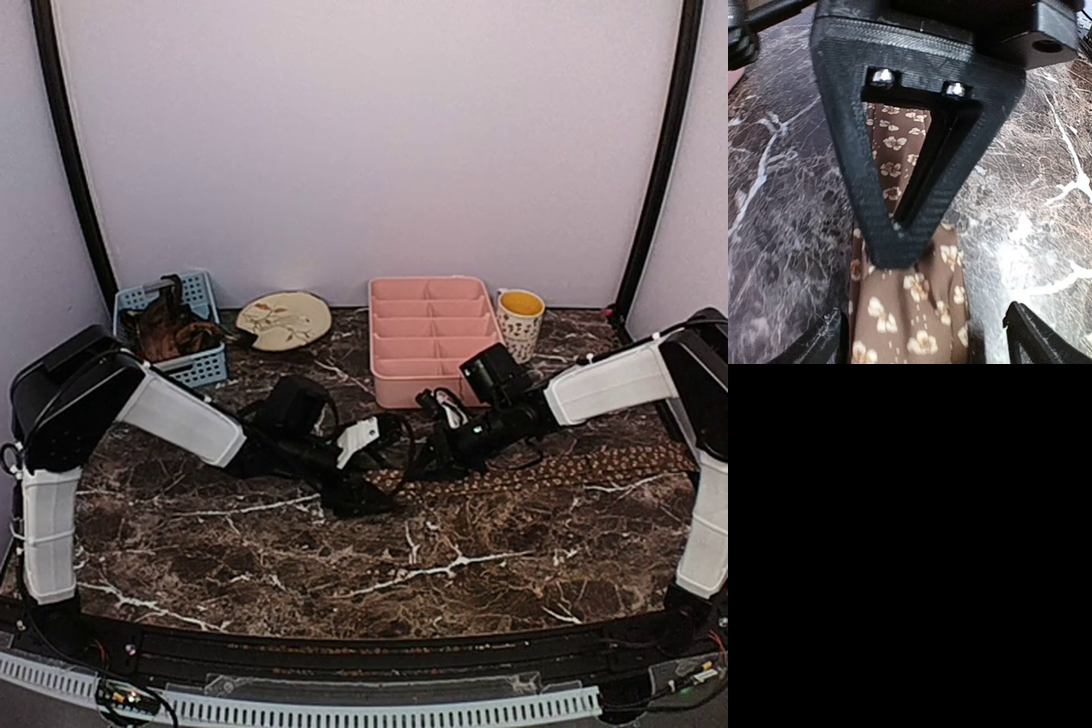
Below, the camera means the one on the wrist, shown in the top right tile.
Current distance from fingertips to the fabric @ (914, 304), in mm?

Something like 16 mm.

